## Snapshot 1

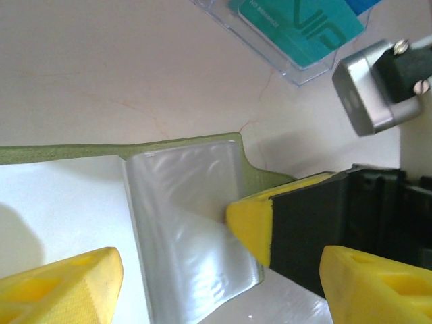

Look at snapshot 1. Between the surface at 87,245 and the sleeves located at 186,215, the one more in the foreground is the surface at 87,245.
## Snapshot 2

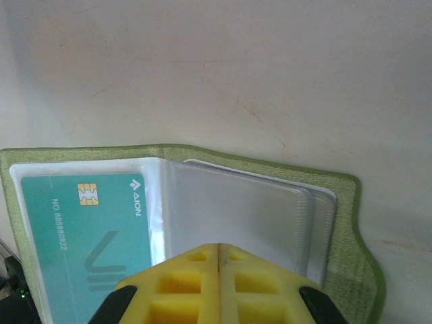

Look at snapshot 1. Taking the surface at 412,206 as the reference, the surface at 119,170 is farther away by 1 inch.
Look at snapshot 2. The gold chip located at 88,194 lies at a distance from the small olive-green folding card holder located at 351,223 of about 4 inches.
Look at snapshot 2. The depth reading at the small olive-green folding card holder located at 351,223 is 4 inches.
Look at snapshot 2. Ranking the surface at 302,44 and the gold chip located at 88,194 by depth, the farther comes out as the gold chip located at 88,194.
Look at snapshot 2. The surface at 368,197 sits 3 inches from the camera.
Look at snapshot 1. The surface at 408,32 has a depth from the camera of 15 inches.
